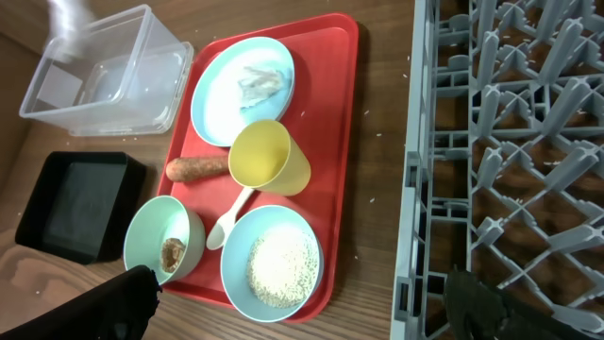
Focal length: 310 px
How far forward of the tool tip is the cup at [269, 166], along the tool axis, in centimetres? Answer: 27 centimetres
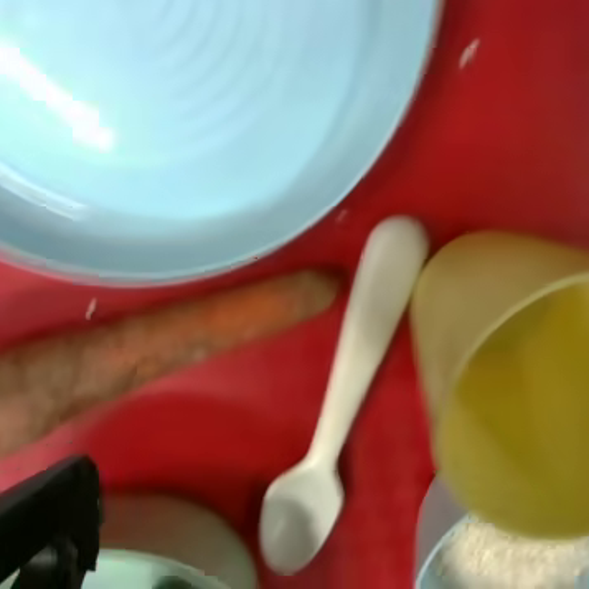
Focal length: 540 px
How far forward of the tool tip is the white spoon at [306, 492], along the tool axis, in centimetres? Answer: 9 centimetres
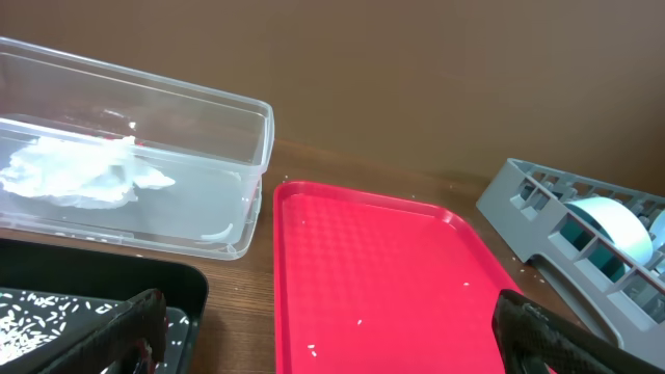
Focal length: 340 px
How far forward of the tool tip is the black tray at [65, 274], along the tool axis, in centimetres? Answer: 12 centimetres
